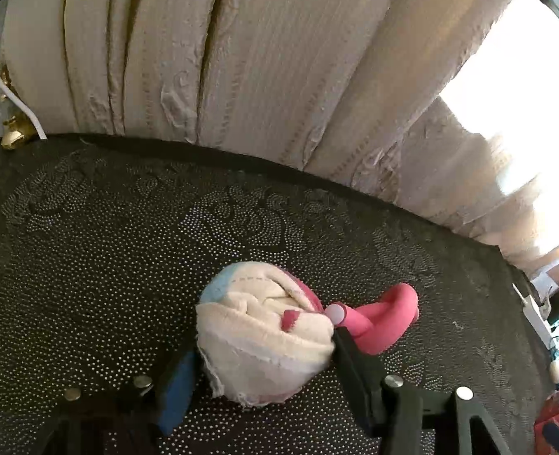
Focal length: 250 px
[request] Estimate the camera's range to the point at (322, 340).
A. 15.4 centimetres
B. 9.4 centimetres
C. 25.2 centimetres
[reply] B
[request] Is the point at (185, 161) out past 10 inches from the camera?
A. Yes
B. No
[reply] B
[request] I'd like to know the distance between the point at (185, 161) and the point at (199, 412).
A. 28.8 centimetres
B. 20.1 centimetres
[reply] B
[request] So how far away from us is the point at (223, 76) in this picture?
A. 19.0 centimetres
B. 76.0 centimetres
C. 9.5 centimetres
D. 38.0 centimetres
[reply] A
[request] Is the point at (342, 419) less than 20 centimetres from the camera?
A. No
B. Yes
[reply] B
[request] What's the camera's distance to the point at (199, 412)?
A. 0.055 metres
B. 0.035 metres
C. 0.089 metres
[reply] C
